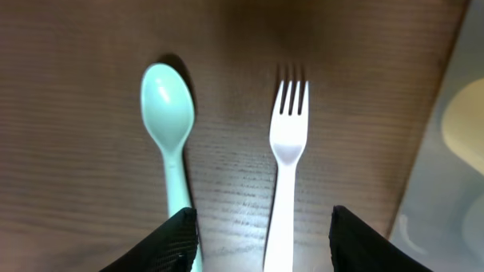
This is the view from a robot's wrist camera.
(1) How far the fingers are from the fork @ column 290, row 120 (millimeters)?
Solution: Roughly 95mm.
